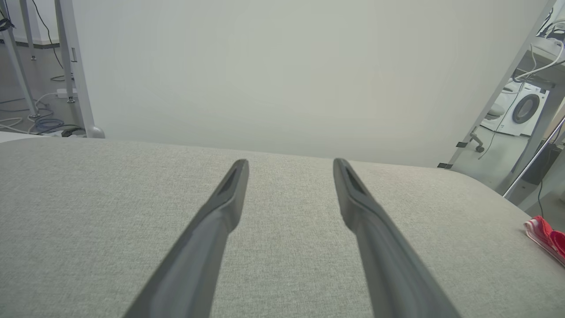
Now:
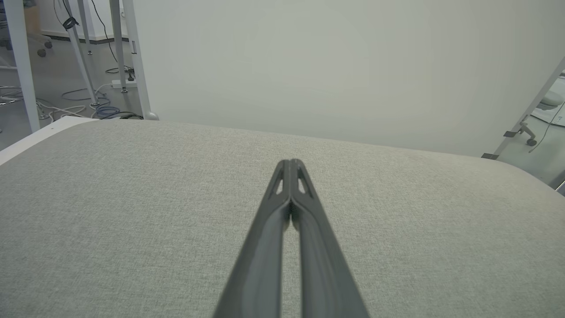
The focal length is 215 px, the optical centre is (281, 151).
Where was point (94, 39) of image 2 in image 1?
[40, 43]
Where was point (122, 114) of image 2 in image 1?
[66, 127]
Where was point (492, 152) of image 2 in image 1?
[447, 162]
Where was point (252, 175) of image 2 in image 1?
[200, 202]
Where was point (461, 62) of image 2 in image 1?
[414, 78]
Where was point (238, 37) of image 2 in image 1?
[193, 47]
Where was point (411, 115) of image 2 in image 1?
[370, 128]
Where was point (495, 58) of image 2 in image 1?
[444, 74]
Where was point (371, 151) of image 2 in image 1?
[332, 167]
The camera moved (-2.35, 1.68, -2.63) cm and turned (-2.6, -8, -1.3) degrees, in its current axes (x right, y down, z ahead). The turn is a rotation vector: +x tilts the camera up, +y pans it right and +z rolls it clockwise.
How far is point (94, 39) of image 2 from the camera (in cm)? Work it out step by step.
Same point in image 1: (40, 43)
Lens distortion: too large to triangulate
Estimated depth ≈ 215.3 cm
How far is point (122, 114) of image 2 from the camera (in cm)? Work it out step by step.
Same point in image 1: (66, 127)
Lens distortion: too large to triangulate
Estimated depth ≈ 115.7 cm
